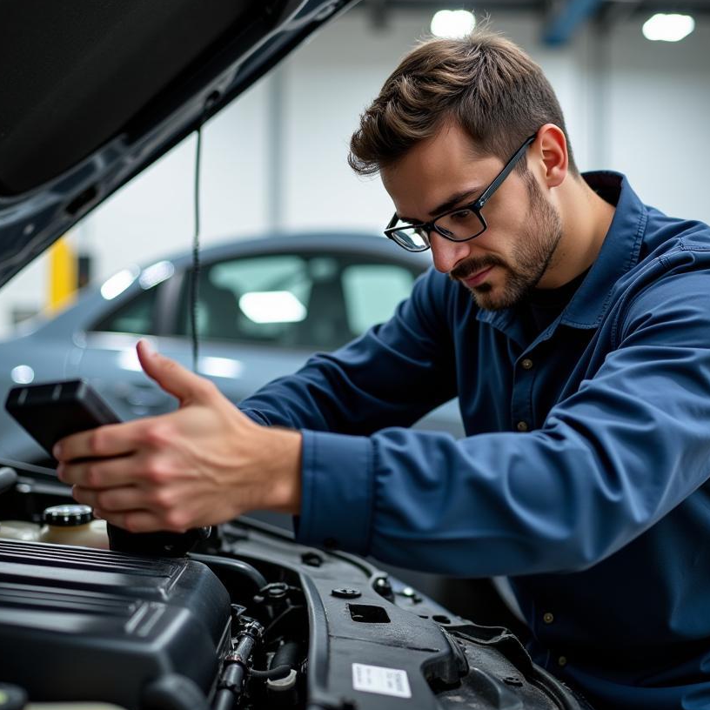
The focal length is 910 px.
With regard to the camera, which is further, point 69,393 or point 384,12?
point 384,12

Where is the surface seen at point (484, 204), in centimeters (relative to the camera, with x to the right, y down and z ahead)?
(19, -22, 132)

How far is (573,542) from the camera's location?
0.88 m

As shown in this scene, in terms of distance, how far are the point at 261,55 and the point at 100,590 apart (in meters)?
1.01

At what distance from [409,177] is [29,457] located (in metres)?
1.92

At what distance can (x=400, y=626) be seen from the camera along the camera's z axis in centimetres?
124

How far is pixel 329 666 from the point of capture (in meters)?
1.02

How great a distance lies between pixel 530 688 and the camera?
1.16m

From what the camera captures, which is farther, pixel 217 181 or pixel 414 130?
pixel 217 181

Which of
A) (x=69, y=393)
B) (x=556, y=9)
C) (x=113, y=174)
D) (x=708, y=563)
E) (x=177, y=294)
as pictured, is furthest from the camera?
(x=556, y=9)

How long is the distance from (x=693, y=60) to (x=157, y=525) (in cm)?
970

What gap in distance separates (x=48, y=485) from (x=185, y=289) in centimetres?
144

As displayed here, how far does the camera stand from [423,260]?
9.70 feet

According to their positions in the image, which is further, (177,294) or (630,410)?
(177,294)

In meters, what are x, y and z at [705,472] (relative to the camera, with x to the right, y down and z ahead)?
(0.40, 0.14, 1.05)

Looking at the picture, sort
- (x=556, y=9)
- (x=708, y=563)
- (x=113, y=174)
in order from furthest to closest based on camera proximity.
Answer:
1. (x=556, y=9)
2. (x=113, y=174)
3. (x=708, y=563)

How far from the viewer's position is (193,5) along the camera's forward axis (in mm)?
1313

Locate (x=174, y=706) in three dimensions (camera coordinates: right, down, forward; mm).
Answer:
(-164, 318, 822)

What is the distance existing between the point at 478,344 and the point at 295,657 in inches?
25.7

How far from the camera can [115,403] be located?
2.75 m

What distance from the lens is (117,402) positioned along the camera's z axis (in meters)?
2.75

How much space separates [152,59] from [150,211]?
7.56 metres

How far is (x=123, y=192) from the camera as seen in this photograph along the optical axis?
865 centimetres
